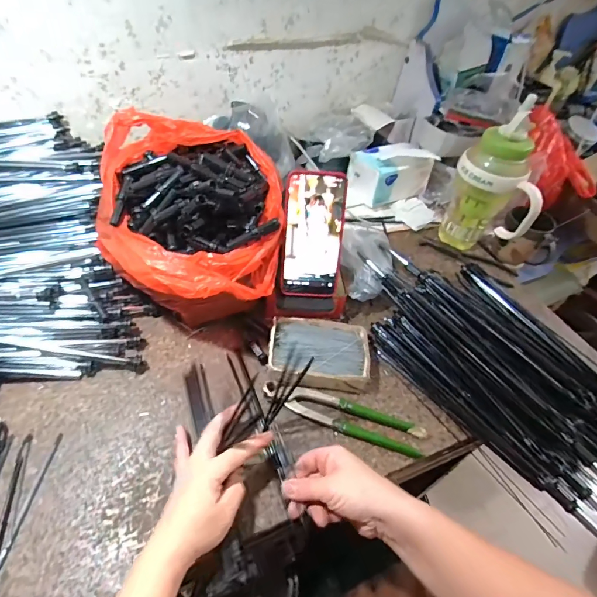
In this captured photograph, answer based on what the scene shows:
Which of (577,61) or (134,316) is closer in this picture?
(134,316)

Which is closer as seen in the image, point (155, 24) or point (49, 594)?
point (49, 594)

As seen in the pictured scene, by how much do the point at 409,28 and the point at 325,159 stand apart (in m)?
0.328

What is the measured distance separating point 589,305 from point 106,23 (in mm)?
1604

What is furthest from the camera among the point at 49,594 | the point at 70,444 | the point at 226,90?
the point at 226,90

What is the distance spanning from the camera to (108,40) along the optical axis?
22.04 inches

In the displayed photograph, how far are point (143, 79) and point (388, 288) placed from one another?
540 mm

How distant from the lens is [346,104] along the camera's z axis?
0.826 metres

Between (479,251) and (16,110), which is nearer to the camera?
(16,110)

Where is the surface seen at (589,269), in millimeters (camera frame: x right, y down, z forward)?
(837, -86, 1108)

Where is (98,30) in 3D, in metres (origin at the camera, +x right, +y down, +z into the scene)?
(-0.303, -0.407, 0.545)

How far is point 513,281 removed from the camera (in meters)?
0.696

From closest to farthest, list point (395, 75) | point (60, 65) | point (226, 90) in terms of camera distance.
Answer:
point (60, 65) < point (226, 90) < point (395, 75)

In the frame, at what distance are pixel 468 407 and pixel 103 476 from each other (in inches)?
17.18

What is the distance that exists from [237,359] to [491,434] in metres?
0.331

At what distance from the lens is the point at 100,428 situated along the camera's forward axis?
1.423ft

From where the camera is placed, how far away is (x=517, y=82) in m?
0.804

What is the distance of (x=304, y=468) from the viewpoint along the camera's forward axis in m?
0.404

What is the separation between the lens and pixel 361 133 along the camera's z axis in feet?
2.345

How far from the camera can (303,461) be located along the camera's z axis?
0.407 m

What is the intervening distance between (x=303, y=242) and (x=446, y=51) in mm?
635

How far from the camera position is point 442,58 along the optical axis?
0.806m

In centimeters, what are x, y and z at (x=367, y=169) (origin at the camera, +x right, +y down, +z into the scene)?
(13.1, -24.7, 71.5)
